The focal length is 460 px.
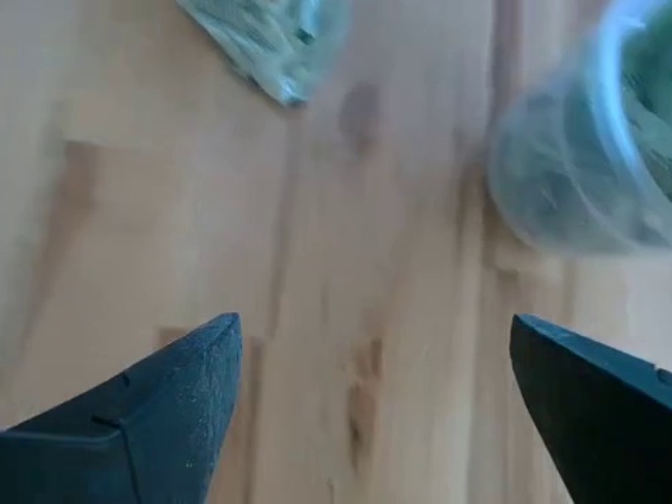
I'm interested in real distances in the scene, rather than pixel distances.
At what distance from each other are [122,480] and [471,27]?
240 mm

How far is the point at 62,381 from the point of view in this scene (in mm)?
156

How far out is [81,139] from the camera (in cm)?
16.9

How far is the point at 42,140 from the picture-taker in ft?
0.542

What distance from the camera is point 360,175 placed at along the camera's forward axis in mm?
199

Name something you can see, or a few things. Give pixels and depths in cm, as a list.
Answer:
- cup [664, 129]: 16.3 cm

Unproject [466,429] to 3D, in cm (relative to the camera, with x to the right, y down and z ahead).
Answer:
(5.7, 7.7, 19.5)

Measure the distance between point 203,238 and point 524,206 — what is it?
13.3cm

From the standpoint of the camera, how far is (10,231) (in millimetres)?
158

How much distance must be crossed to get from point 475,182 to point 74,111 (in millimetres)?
171

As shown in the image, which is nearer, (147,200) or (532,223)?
(147,200)

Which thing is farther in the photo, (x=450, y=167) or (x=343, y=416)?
(x=450, y=167)

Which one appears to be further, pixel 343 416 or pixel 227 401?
pixel 343 416

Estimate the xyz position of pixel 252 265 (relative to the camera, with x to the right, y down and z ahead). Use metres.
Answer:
(-0.033, 0.005, 0.180)

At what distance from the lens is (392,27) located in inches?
8.44

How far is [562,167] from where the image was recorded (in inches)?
6.23

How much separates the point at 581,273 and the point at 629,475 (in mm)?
175

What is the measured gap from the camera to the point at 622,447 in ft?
0.231
